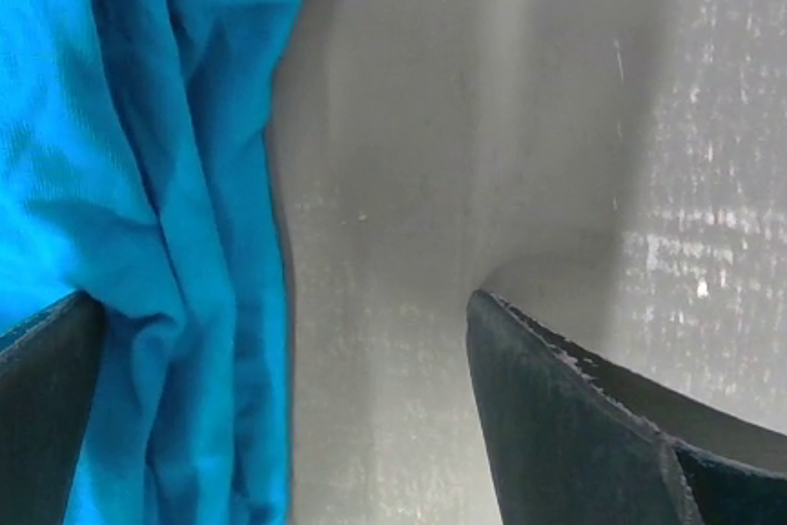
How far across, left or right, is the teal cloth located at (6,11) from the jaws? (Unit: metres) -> left by 0.045 metres
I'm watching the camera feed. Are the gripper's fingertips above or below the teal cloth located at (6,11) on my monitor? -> below
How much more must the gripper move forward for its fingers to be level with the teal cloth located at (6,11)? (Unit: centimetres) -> 2.2 centimetres
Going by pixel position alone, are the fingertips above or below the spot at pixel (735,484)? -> above
